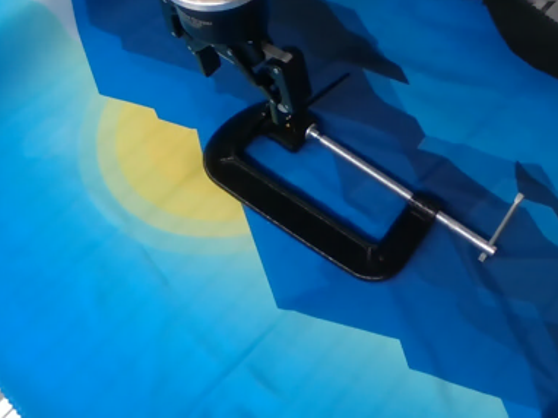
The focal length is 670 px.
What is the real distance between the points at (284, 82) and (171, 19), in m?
0.132
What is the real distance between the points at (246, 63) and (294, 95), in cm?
4.8
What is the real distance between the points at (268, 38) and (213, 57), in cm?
11.7
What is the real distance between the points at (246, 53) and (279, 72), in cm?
3.8
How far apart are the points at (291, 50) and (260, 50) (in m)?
0.027
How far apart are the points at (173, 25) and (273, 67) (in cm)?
12.8
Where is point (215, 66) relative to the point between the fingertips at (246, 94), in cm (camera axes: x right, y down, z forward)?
-3.2, -2.8, 1.1
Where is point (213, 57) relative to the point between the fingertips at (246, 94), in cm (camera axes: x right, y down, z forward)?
-3.1, -3.5, 0.1
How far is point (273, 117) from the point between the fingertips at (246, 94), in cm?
4.9
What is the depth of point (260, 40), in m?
0.539
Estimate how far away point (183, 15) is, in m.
0.509
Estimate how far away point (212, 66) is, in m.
0.647
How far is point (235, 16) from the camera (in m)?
0.502
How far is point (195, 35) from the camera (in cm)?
52.2
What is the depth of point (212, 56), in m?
0.638
